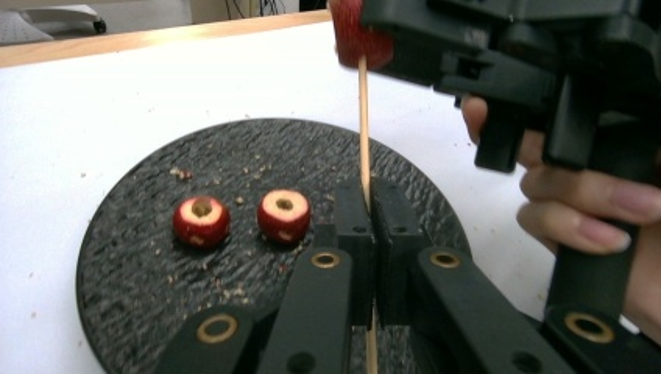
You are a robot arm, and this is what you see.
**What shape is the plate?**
The plate is round.

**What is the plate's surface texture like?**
Rough and stone-like

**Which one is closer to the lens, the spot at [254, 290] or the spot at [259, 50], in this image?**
the spot at [254, 290]

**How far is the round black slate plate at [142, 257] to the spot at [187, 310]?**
38 mm

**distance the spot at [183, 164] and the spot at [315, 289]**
186 mm

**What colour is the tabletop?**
The tabletop is white.

